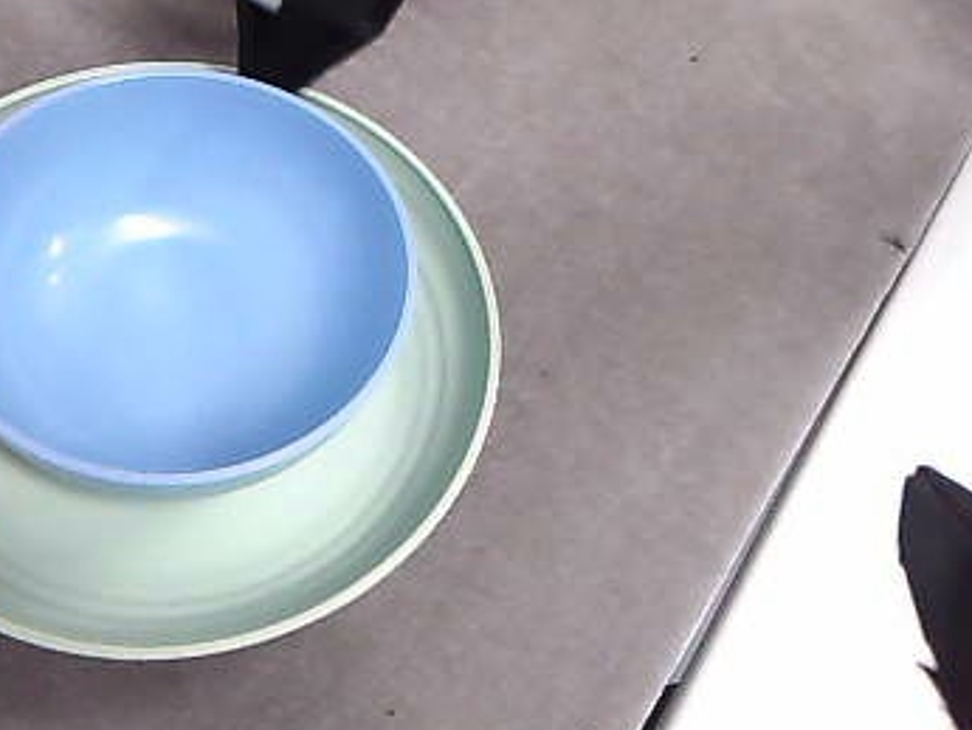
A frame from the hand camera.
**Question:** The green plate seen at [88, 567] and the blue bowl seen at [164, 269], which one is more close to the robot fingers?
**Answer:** green plate

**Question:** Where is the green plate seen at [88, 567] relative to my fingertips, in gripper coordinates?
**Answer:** left: 0.098 m, down: 0.150 m, forward: 0.194 m

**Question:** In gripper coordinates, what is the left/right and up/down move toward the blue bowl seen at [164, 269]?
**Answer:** left: 0.092 m, down: 0.098 m

